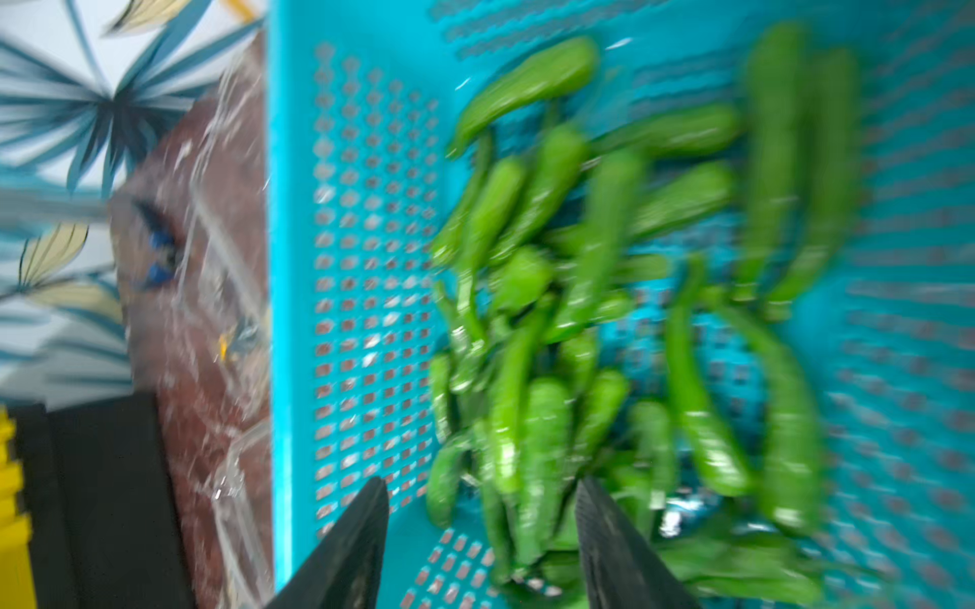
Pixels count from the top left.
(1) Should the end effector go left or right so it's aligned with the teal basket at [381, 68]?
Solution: Left
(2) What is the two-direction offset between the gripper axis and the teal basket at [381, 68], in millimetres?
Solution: Left: 60 millimetres, up: 111 millimetres
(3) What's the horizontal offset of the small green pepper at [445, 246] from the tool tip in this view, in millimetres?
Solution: Left: 24 millimetres
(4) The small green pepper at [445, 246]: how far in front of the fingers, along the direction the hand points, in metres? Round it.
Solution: 0.15 metres
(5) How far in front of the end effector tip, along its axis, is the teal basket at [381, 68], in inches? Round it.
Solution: 7 inches
